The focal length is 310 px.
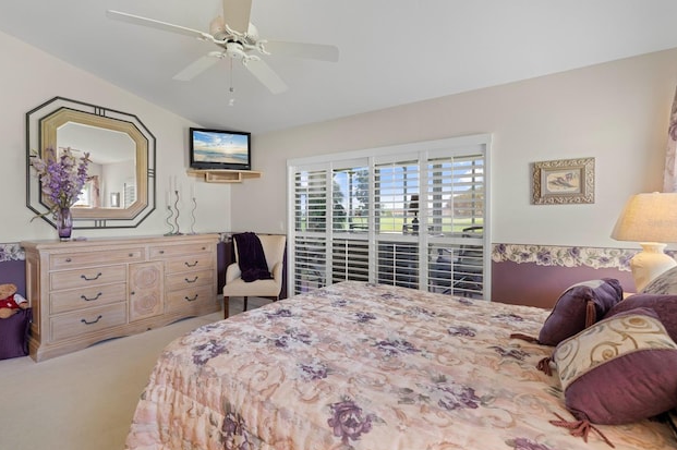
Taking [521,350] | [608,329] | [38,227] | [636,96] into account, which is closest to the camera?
[608,329]

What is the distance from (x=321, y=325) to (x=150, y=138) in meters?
3.51

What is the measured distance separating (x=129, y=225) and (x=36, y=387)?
1.86 m

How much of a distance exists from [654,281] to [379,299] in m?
1.41

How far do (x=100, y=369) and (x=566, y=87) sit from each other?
4.42 m

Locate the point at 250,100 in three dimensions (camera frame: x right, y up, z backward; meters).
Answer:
(-1.02, 1.43, -3.57)

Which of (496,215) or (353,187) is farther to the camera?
(353,187)

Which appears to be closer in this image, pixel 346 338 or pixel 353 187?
pixel 346 338

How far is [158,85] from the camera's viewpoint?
11.2ft

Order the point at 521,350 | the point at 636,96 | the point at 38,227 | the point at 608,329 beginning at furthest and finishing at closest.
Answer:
the point at 38,227 > the point at 636,96 > the point at 521,350 > the point at 608,329

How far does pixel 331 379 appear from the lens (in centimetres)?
111

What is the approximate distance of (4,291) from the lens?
9.02 feet

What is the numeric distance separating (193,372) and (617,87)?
3.31 metres

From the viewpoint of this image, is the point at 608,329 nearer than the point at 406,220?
Yes

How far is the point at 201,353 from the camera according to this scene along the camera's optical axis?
133 centimetres

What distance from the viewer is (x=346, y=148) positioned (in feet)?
12.2

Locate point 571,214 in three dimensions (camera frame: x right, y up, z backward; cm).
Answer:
(188, 9, -252)

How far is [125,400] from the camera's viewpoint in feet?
7.05

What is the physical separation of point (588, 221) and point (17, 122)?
5.06 m

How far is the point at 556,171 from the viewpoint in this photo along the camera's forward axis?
8.36 feet

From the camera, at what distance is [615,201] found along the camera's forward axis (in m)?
2.36

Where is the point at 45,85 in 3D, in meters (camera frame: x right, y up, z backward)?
(-2.87, 1.37, -3.04)

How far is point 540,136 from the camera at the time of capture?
2.62m
